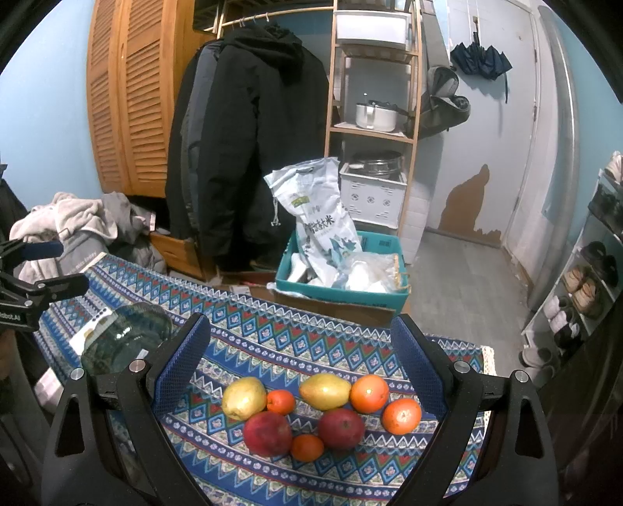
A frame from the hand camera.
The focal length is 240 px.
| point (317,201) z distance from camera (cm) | 67.1 |
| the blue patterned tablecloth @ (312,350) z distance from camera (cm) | 42.6 |
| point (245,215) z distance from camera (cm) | 76.3 |
